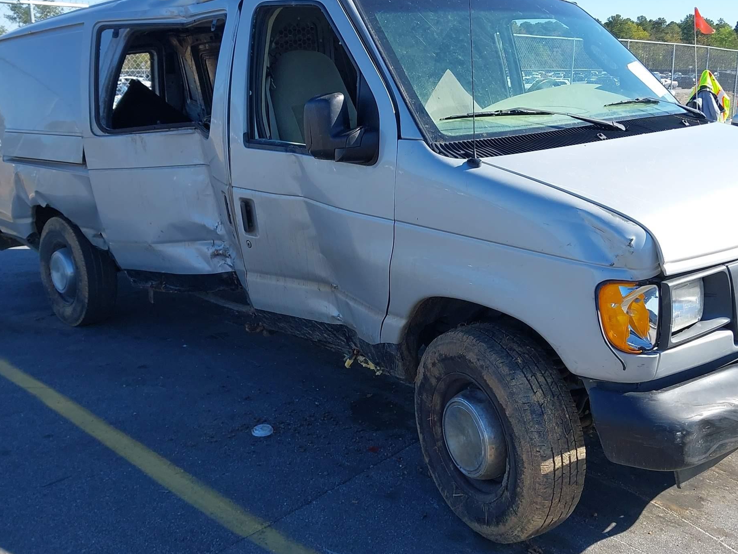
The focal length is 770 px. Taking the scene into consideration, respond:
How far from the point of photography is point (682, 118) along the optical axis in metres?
3.91

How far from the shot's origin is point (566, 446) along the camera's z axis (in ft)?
9.41

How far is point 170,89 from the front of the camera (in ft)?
19.2

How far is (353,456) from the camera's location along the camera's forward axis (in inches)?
156

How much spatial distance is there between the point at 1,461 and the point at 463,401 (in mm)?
2541

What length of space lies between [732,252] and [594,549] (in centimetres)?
135

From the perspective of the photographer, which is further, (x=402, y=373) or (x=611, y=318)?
(x=402, y=373)

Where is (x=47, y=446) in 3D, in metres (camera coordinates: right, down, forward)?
(-1.73, 0.91, 4.29)

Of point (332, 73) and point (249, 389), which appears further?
point (249, 389)

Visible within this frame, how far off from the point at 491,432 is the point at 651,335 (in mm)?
785

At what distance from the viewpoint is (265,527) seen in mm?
3424

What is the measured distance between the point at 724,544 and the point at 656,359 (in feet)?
3.59

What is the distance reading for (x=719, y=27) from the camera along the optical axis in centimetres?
3445

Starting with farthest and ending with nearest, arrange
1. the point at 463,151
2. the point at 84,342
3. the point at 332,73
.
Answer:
the point at 84,342 → the point at 332,73 → the point at 463,151

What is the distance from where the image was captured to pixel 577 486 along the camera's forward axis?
2.94 metres

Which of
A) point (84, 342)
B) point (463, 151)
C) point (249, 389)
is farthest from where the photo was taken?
point (84, 342)

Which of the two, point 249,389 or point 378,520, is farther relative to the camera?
point 249,389

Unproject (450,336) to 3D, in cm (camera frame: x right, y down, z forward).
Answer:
(33, 24, 314)

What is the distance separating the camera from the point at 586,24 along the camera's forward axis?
441 cm

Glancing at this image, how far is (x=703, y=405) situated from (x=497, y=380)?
28.7 inches

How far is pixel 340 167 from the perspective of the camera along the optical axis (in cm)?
353

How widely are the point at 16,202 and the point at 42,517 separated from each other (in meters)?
3.62

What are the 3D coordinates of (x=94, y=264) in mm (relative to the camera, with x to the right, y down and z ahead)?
(-2053, -97, 5891)
